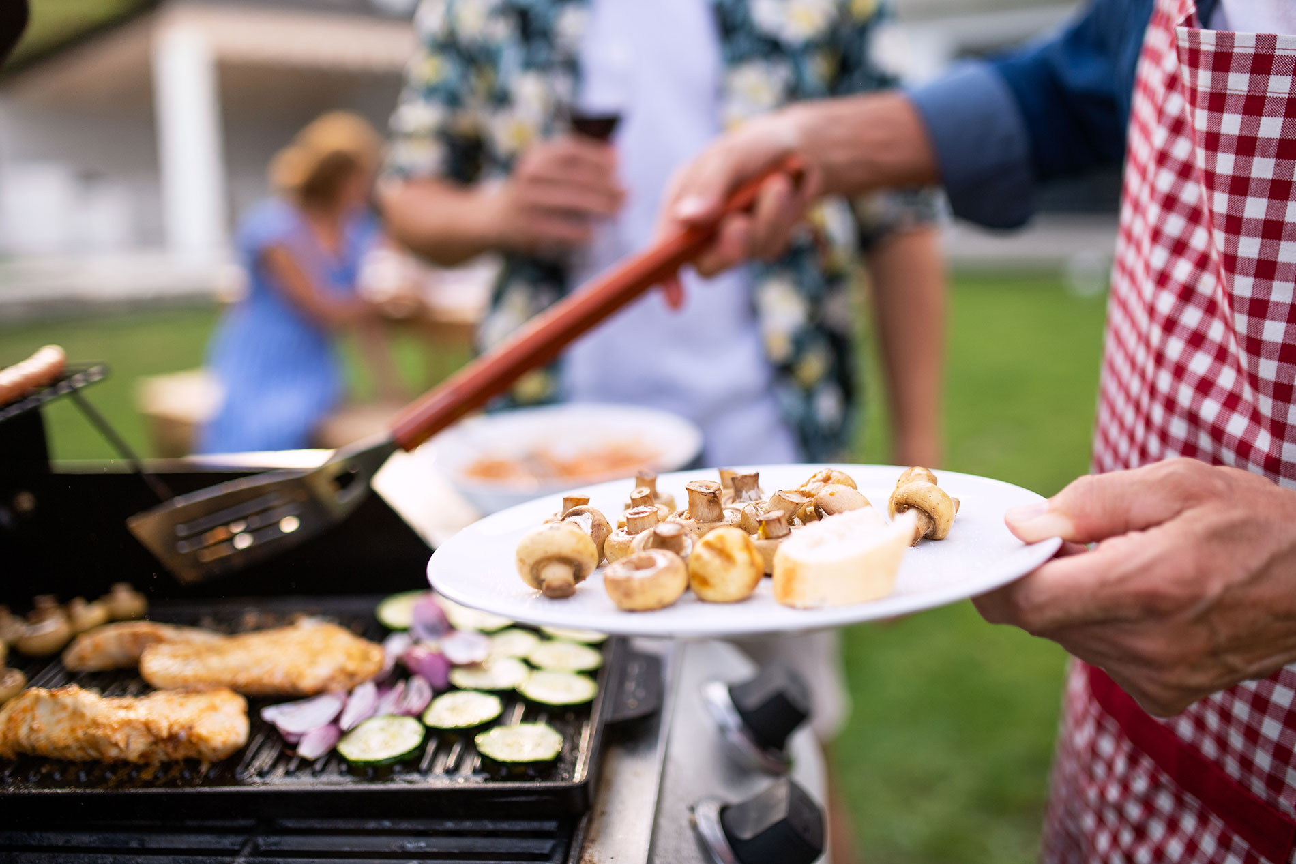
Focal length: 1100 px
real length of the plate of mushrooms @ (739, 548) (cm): 26.1
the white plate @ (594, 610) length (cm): 25.7
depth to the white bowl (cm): 91.5
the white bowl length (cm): 21.7
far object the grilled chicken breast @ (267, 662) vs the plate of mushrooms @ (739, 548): grilled chicken breast
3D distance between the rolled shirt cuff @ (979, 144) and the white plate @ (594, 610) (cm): 52.6
